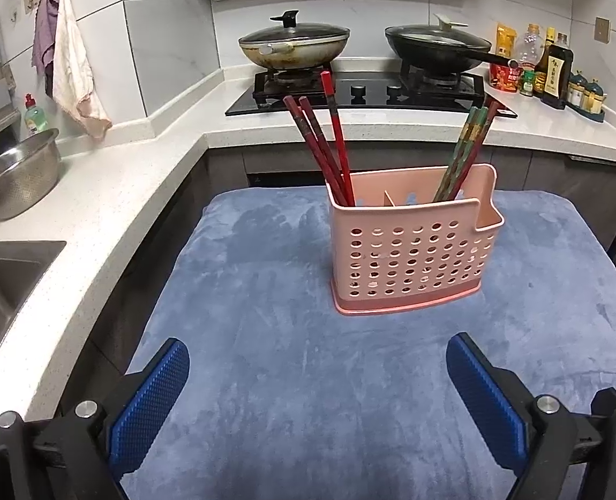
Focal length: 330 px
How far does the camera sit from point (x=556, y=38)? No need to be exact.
approx. 689 millimeters

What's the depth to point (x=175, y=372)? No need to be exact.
approx. 102 millimeters

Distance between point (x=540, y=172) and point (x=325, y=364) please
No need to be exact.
approx. 762 millimeters

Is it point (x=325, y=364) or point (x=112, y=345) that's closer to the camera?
point (x=325, y=364)

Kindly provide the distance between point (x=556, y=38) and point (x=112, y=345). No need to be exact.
approx. 1427 millimeters

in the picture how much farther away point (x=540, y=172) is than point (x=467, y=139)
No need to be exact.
approx. 392 millimeters

